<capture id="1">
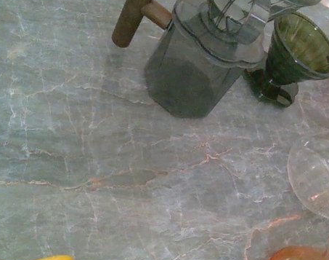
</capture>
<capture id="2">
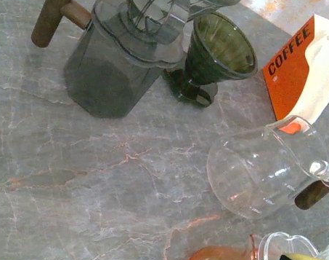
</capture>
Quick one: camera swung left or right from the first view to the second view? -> right
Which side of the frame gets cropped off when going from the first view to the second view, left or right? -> left
